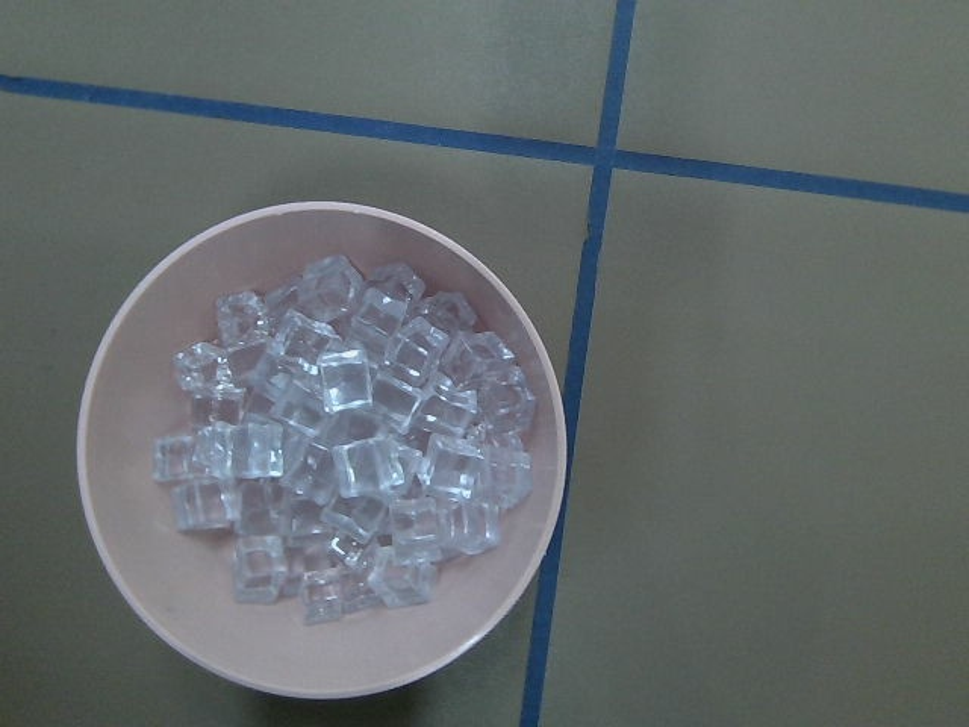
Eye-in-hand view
Question: Laying a cloth over one half of the frame, right or left, which half leaves the ice at pixel [261, 556] uncovered?
Answer: Right.

Question: Which of the ice at pixel [261, 556] or the bowl at pixel [173, 576] would throw a shadow covering less area if both stood equally far from a single light?
Answer: The ice.

Question: If the bowl at pixel [173, 576] rested centered on top of the ice at pixel [261, 556], would it hide the ice at pixel [261, 556] from a camera looking straight down?
Answer: Yes.

